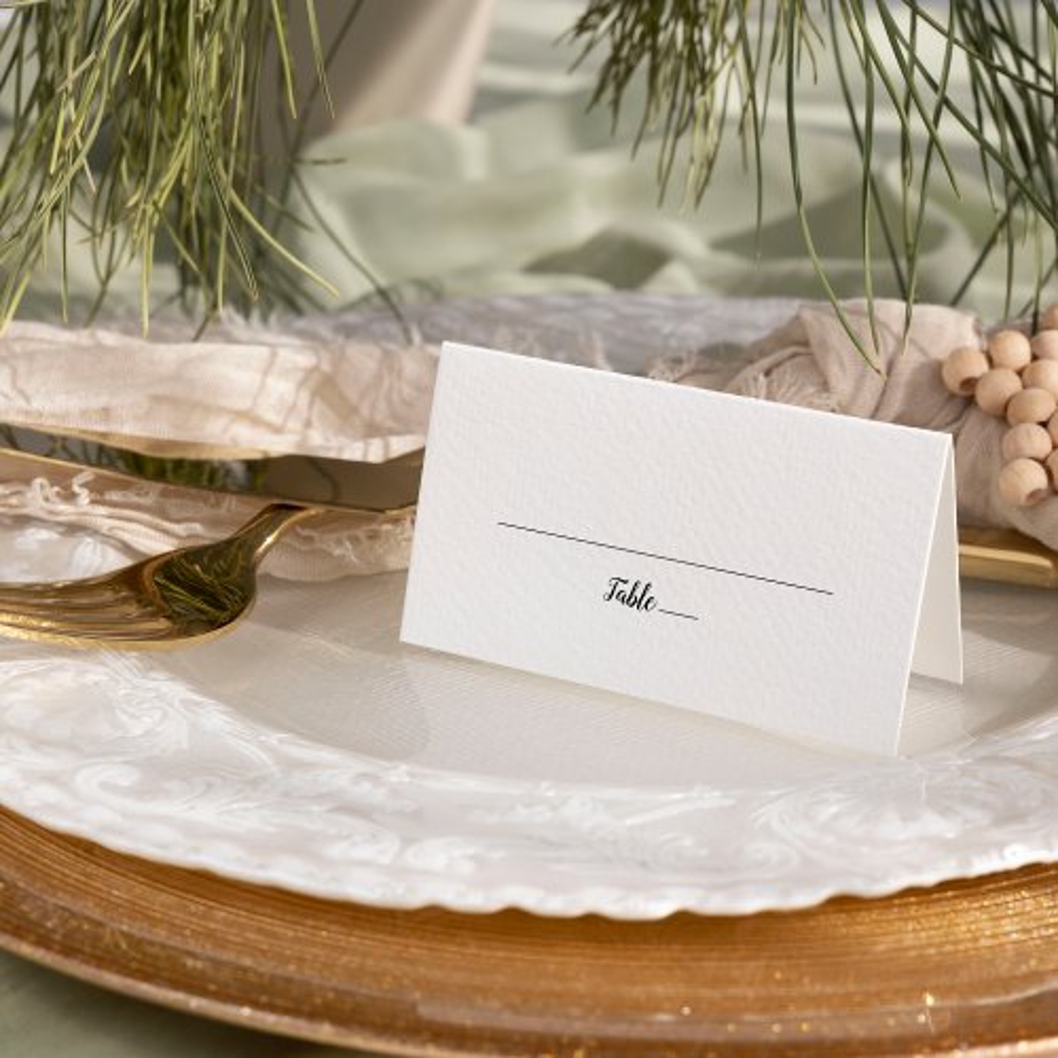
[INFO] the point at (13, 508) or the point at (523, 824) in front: The point at (523, 824).
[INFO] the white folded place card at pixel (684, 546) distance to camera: 43.4 cm.
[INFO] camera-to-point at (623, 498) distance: 43.7 cm.
